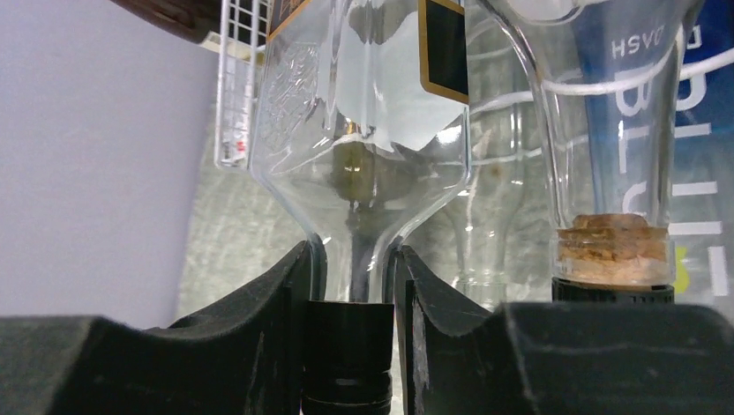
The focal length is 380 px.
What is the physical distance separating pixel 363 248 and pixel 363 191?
0.02 metres

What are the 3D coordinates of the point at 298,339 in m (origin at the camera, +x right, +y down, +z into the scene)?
(-0.020, 0.039, 0.113)

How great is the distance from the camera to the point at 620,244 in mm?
94

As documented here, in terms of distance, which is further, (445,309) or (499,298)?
(499,298)

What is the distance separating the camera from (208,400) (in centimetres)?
5.7

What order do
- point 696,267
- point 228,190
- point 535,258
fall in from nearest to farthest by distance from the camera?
1. point 696,267
2. point 535,258
3. point 228,190

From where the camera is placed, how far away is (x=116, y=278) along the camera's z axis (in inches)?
23.96

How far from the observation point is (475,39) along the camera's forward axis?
0.29 metres

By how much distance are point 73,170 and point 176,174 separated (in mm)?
138

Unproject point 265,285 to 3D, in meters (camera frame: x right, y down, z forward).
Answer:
(-0.026, 0.020, 0.099)

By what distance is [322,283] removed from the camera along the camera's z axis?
130 millimetres

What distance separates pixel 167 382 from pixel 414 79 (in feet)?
0.36

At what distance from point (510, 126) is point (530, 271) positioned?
103mm

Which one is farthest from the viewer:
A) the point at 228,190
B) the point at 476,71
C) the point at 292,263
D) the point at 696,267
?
the point at 228,190

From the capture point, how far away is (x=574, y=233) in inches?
4.01

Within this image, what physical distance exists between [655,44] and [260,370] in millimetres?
137

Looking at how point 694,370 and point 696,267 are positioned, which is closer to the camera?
point 694,370

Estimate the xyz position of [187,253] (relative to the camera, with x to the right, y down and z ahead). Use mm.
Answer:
(-303, 77, 647)

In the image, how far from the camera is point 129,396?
1.61 inches

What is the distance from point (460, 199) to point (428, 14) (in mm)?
184

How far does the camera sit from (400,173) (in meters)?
0.13

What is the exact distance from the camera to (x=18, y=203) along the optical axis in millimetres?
510
